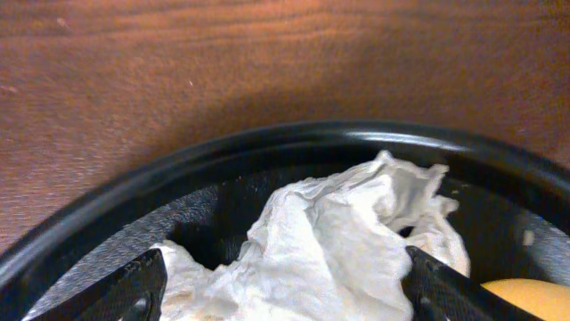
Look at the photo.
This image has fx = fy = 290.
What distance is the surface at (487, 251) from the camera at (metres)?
0.128 metres.
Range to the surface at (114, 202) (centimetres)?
11.0 centimetres.
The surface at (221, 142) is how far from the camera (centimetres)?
10.9 centimetres.
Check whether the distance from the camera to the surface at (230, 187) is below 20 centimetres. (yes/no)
Yes.
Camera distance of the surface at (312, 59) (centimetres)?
13.0 centimetres.
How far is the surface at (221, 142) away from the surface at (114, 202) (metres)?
0.047 metres.
